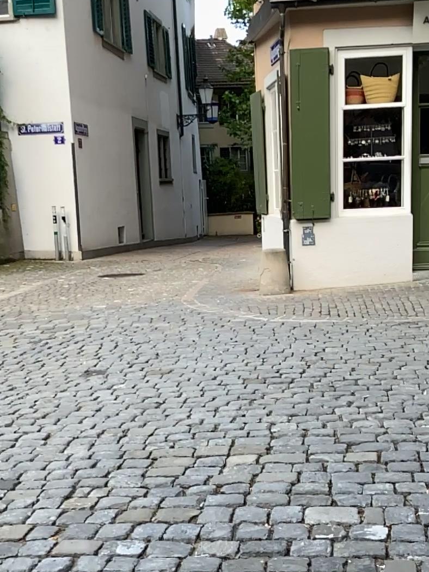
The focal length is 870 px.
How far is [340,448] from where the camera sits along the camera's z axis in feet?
13.1

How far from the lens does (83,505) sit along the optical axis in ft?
11.6

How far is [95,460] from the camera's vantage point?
407 centimetres

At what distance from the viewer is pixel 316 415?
4526 mm

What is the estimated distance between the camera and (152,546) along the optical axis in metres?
3.08

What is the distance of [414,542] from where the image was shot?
9.70 feet

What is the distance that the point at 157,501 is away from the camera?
351cm
